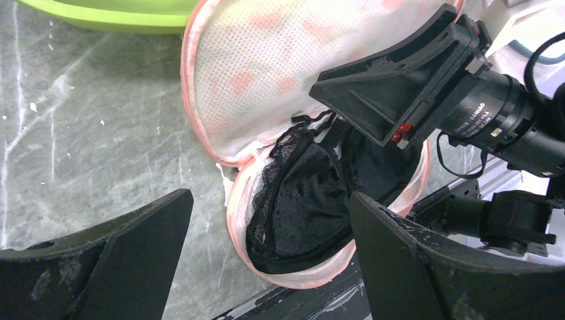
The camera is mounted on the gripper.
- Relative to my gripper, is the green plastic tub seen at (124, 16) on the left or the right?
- Left.
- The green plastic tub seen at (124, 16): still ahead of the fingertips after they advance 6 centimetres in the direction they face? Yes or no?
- Yes
